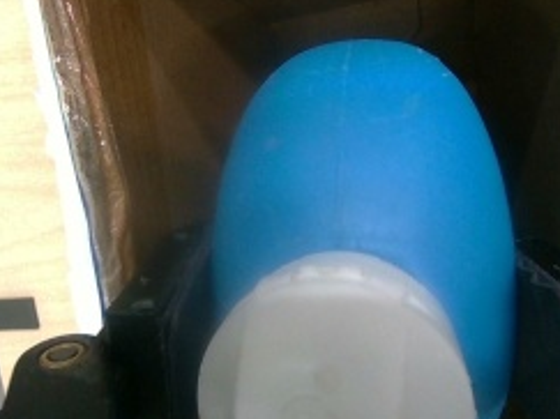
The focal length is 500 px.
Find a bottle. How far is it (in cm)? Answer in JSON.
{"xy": [356, 376], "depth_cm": 6.0}
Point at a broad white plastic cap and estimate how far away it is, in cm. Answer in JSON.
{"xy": [337, 408], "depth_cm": 5.9}
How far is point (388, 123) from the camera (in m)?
0.078
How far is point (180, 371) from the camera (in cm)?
7.2
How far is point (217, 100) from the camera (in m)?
0.150
